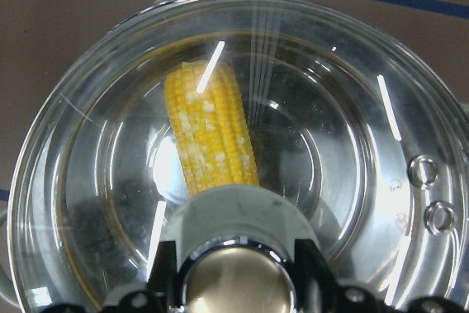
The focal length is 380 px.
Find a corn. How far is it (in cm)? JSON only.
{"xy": [207, 120], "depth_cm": 23.9}
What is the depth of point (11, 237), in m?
0.21
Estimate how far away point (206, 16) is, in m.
0.21
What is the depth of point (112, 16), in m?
0.33
